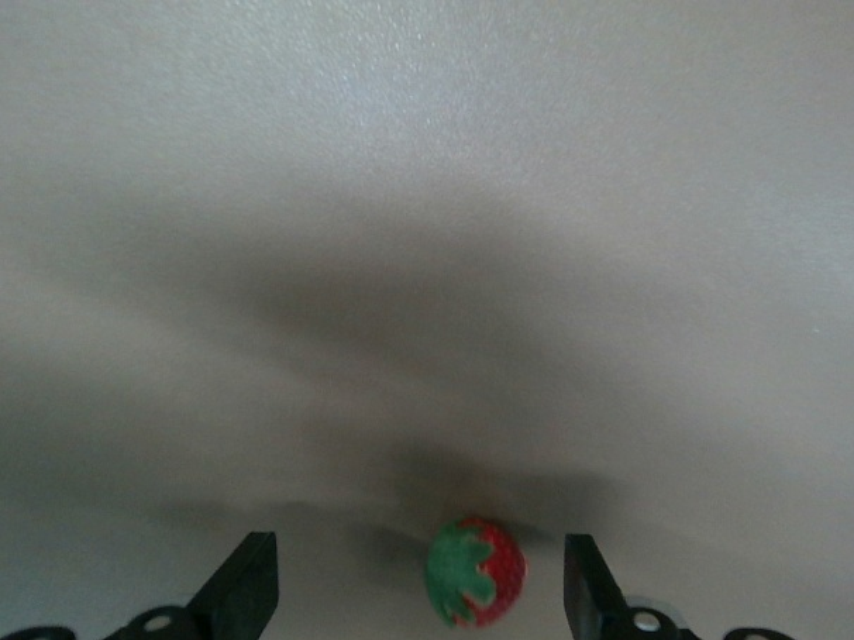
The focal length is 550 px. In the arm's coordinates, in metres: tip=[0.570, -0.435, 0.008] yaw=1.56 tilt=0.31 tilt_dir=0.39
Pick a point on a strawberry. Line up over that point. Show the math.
Strawberry: pixel (474, 564)
Where the gripper would land: (421, 551)
Offset right in the image: about 0.014 m
Offset up in the image: about 0.004 m
Image right, in the arm's axes = (cos(yaw), sin(yaw)) = (cos(1.56), sin(1.56)) = (0.011, 1.000)
Image up, in the arm's axes = (-sin(yaw), cos(yaw)) = (-1.000, 0.011)
Move = offset right * image right + offset up * image up = 0.014 * (0.011, 1.000) + 0.004 * (-1.000, 0.011) = (-0.004, 0.014) m
Goal = tip + move = (0.570, -0.435) + (-0.004, 0.014) = (0.566, -0.421) m
Length of the move = sqrt((-0.004)^2 + 0.014^2) = 0.015 m
Lined up to begin with (within 0.02 m)? 0.015 < 0.02, so yes
